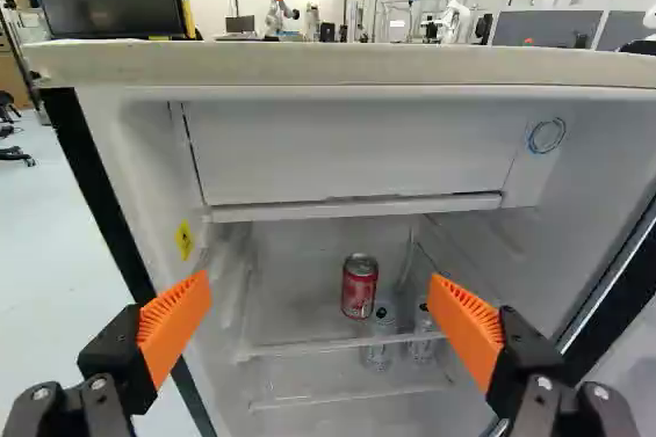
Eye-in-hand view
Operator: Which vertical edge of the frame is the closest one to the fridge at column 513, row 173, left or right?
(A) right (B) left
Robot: (A)
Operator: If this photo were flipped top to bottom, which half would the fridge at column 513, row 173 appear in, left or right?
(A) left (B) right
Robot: (B)
